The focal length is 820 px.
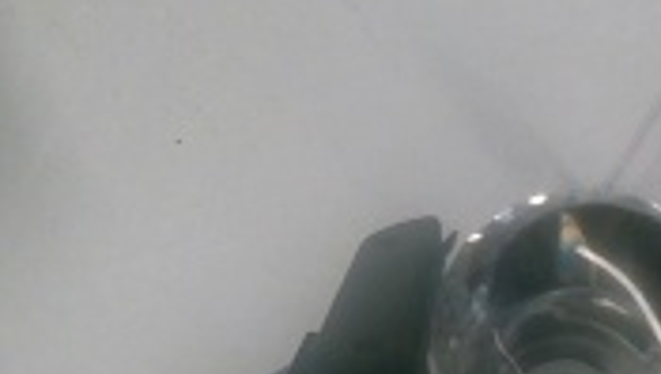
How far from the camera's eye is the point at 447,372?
0.270ft

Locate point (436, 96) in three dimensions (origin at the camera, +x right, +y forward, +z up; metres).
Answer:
(0.026, 0.199, 0.022)

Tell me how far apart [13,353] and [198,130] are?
0.202ft

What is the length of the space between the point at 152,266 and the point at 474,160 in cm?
7.3

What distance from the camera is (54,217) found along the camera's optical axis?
193 mm

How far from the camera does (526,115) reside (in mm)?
193

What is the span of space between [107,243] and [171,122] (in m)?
0.033

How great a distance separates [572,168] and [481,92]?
0.030 metres

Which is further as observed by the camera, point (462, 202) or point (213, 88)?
point (213, 88)

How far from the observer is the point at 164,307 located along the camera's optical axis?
0.578 feet

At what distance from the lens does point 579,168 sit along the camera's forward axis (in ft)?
0.597

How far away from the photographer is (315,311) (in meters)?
0.171

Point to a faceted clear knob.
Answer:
[591,345]

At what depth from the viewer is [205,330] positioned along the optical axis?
0.172m

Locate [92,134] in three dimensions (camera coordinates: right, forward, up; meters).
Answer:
(-0.052, 0.205, 0.011)

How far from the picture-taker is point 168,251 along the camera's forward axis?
18.4cm
